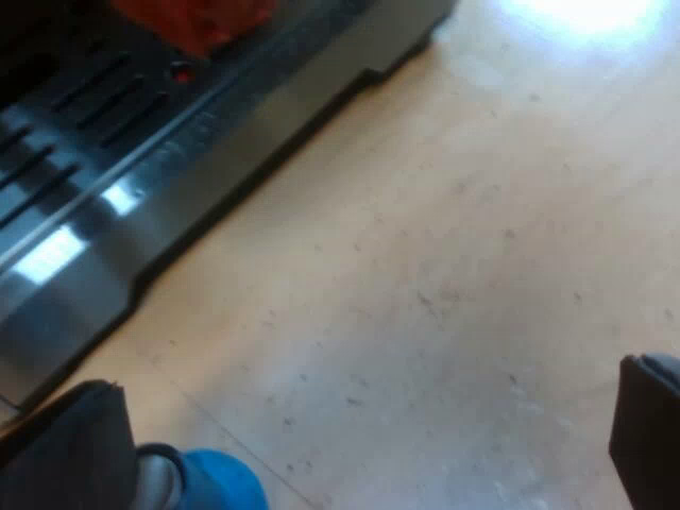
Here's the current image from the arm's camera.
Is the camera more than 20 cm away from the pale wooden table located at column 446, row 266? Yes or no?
Yes
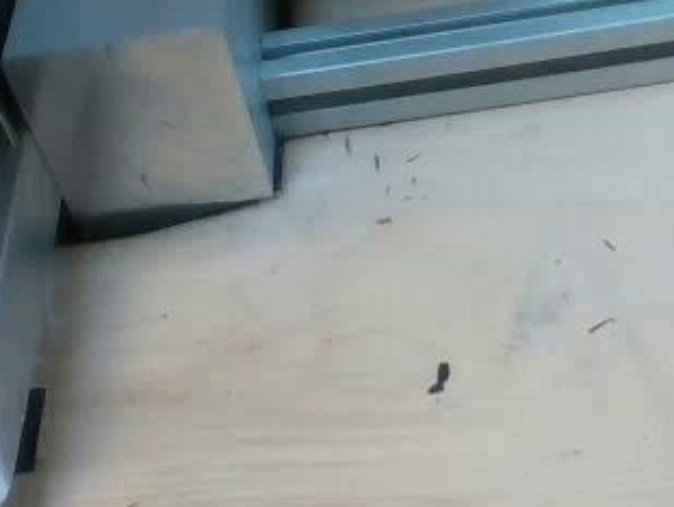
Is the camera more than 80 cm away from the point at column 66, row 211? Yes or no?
No
